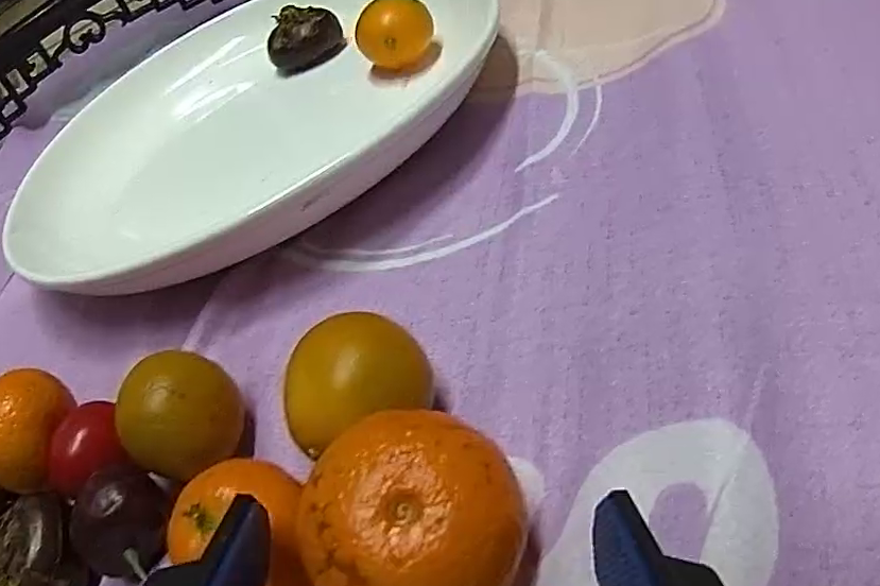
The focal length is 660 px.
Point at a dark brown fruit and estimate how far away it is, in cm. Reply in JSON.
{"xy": [40, 583], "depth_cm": 14.7}
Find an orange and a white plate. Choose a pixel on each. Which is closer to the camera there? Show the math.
Orange: at (412, 520), depth: about 11.0 cm
White plate: at (200, 161), depth: about 29.2 cm
Comparison: 11.0 < 29.2
Answer: orange
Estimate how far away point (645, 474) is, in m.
0.133
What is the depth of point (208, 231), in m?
0.189
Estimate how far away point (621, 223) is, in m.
0.185
